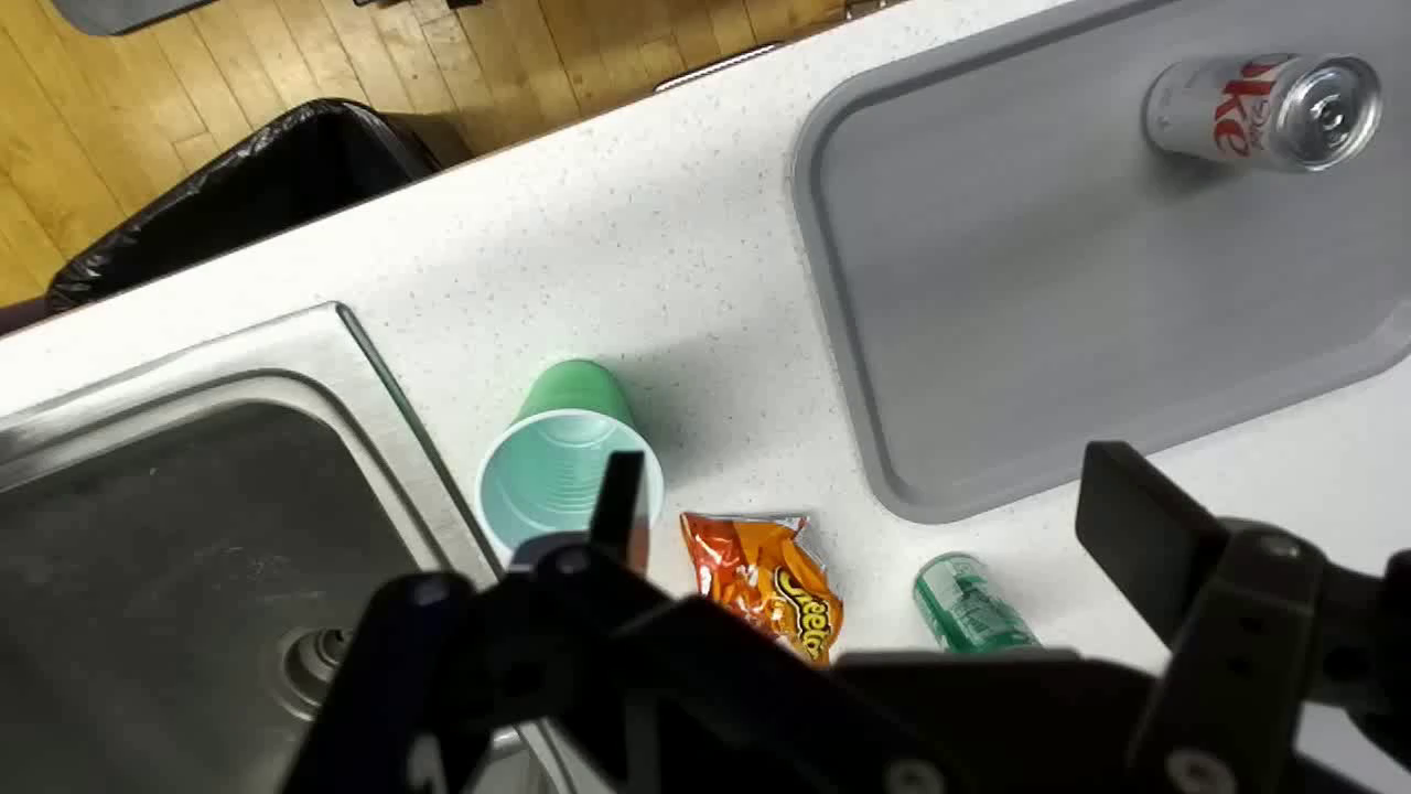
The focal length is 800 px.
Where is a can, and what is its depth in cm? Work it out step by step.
Position in the image: (1275, 111)
Endpoints: (1261, 166), (1265, 54)
Size in the image = √((1265 − 1261)² + (166 − 54)²) = 112 px
Real size ≈ 5.6 cm
Depth = focal length × real size ÷ size in the image = 800 × 5.6 ÷ 112 = 40.0 cm
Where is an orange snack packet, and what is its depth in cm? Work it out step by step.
Position in the image: (762, 577)
Endpoints: (699, 588), (830, 590)
Size in the image = √((830 − 699)² + (590 − 588)²) = 131 px
Real size ≈ 8.6 cm
Depth = focal length × real size ÷ size in the image = 800 × 8.6 ÷ 131 = 52.5 cm
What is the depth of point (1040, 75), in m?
0.465
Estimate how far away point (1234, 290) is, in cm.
53.5
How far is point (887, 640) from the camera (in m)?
0.614
